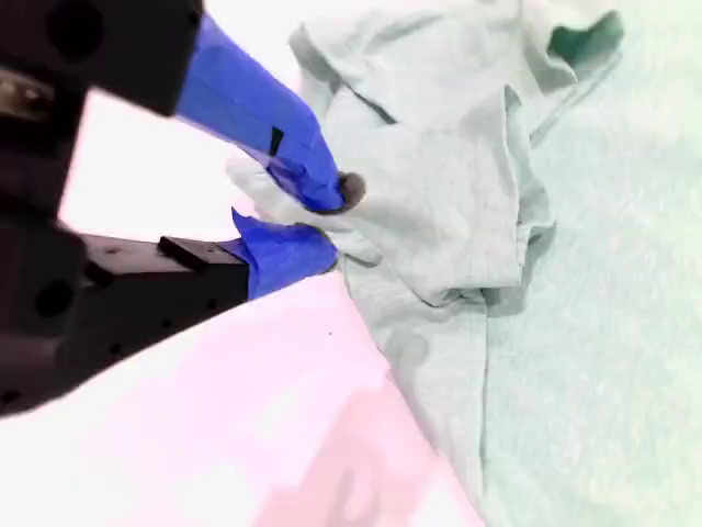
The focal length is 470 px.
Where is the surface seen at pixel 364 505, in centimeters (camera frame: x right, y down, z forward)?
(-0.4, 10.4, 18.0)

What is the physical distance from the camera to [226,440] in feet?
0.755

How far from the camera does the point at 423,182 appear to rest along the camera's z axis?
200 millimetres

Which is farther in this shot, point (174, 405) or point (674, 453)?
point (174, 405)

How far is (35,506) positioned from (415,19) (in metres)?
0.379

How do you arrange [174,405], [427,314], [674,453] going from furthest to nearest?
[174,405] → [427,314] → [674,453]

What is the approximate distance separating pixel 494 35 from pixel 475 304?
147 millimetres

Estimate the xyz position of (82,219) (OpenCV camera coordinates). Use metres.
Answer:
(-0.264, -0.035, 0.435)

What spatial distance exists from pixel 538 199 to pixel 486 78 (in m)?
0.079

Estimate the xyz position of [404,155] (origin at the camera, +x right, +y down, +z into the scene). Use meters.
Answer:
(0.013, -0.049, 0.213)

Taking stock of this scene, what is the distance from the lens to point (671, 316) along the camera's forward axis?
14.7 centimetres

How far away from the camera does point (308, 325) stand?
9.14 inches

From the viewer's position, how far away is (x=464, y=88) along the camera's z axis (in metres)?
0.225

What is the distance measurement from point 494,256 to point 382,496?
10.6 centimetres

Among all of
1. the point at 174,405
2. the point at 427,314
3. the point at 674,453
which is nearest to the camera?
the point at 674,453

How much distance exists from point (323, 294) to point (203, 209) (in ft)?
0.492

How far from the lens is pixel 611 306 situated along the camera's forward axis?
0.157m

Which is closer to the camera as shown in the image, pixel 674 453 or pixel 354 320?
pixel 674 453

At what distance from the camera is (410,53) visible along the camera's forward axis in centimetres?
25.2

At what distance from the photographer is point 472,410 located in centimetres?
16.4

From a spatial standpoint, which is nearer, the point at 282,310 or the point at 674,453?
the point at 674,453

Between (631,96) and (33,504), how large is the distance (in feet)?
1.300

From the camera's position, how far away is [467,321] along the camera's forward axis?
17.7 centimetres
